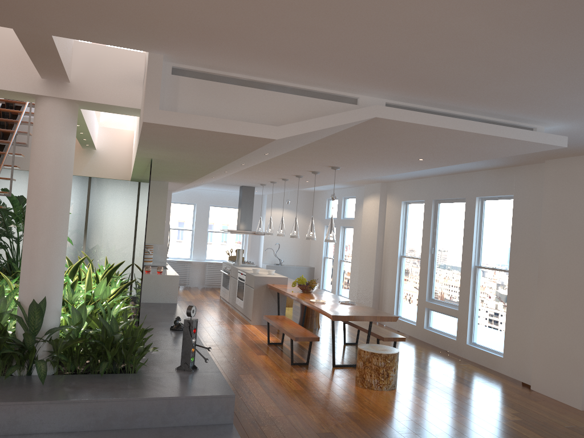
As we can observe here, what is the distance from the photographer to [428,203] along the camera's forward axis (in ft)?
27.8

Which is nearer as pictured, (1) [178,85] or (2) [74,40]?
(1) [178,85]

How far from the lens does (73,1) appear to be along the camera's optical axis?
8.20ft

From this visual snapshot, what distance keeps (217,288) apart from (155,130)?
392 inches

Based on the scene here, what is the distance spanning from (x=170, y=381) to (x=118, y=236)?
4.76 metres

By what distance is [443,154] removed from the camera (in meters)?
5.04

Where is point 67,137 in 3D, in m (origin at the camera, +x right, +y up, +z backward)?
(-1.83, 0.66, -4.11)

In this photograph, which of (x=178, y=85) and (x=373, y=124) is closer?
(x=178, y=85)

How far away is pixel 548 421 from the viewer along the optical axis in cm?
489

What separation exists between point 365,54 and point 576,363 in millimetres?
4369

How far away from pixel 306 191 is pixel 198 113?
10013mm

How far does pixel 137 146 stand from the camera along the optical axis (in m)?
4.29

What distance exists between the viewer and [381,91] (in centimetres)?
365

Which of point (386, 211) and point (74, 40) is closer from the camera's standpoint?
point (74, 40)

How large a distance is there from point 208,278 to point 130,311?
7851mm

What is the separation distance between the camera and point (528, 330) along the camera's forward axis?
20.4 ft

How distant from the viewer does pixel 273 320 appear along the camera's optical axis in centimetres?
701

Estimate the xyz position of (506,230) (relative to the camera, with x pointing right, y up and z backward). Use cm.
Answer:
(291, -16, -686)

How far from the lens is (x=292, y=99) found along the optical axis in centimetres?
362

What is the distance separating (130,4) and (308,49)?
3.27ft

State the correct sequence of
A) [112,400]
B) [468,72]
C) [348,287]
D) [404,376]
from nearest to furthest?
[468,72], [112,400], [404,376], [348,287]

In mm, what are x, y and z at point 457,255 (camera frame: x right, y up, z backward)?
(2535, -556, -7766)

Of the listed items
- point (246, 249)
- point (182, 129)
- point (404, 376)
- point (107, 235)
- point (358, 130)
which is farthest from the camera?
point (246, 249)
